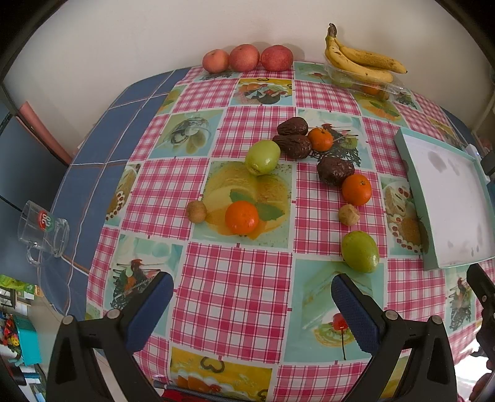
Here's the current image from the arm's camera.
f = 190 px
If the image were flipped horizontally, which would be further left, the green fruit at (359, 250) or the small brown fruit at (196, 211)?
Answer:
the green fruit
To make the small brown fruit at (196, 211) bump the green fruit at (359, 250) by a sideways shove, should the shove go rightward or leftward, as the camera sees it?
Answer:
rightward
